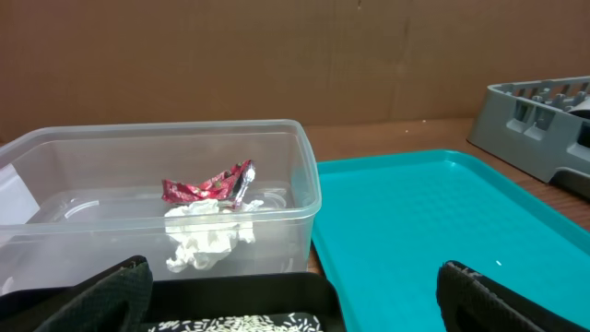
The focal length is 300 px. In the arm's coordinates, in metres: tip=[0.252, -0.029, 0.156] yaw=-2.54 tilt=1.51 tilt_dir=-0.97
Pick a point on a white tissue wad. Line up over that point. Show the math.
White tissue wad: at (206, 240)
Spot straight below the gripper: below the picture
Gap right in the picture ≈ -0.068 m
Gap up in the picture ≈ 0.107 m
Picture right, in the arm's axes = (cos(yaw), sin(yaw)) = (cos(-2.54), sin(-2.54)) = (-0.824, -0.566)
Picture up, in the arm's axes = (-sin(yaw), cos(yaw)) = (0.566, -0.824)
Move = gap right × picture right + gap up × picture up = -0.068 × (-0.824, -0.566) + 0.107 × (0.566, -0.824) = (0.117, -0.050) m
New position = tip + move = (0.252, -0.029) + (0.117, -0.050) = (0.369, -0.079) m
Length of the move = √(0.117² + (-0.050)²) = 0.127 m
Lined up to begin with (within 0.02 m)? 0.127 ≥ 0.02, so no
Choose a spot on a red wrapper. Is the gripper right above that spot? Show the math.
Red wrapper: at (181, 194)
Spot straight below the gripper: below the picture
Gap right in the picture ≈ -0.129 m
Gap up in the picture ≈ 0.216 m
Picture right, in the arm's axes = (cos(yaw), sin(yaw)) = (cos(-2.54), sin(-2.54)) = (-0.824, -0.566)
Picture up, in the arm's axes = (-sin(yaw), cos(yaw)) = (0.566, -0.824)
Move = gap right × picture right + gap up × picture up = -0.129 × (-0.824, -0.566) + 0.216 × (0.566, -0.824) = (0.229, -0.105) m
New position = tip + move = (0.252, -0.029) + (0.229, -0.105) = (0.481, -0.134) m
Length of the move = √(0.229² + (-0.105)²) = 0.252 m
Lined up (within 0.02 m)? 0.252 ≥ 0.02, so no
